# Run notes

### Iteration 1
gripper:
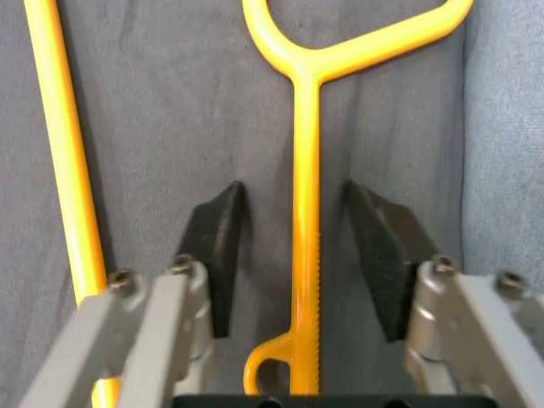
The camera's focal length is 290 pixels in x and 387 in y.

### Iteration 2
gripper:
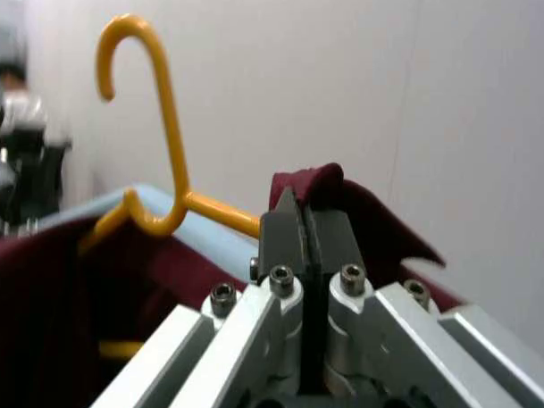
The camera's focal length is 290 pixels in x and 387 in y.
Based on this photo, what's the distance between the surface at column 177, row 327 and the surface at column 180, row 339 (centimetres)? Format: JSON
{"estimate_cm": 0.4}

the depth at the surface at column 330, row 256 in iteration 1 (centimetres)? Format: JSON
{"estimate_cm": 14.7}


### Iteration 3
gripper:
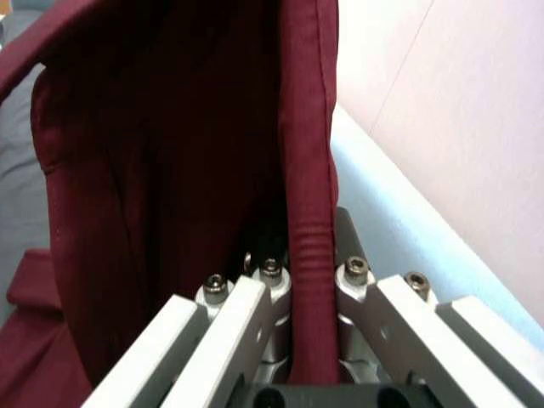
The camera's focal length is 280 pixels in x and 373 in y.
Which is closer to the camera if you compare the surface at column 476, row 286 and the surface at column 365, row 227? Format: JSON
{"estimate": "surface at column 476, row 286"}

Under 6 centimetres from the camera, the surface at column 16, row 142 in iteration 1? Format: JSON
{"estimate": false}

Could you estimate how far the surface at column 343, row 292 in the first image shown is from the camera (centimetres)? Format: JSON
{"estimate_cm": 14.8}

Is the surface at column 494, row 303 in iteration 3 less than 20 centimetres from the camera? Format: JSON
{"estimate": false}

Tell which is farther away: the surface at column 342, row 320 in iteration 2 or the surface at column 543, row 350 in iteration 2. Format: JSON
{"estimate": "surface at column 543, row 350 in iteration 2"}

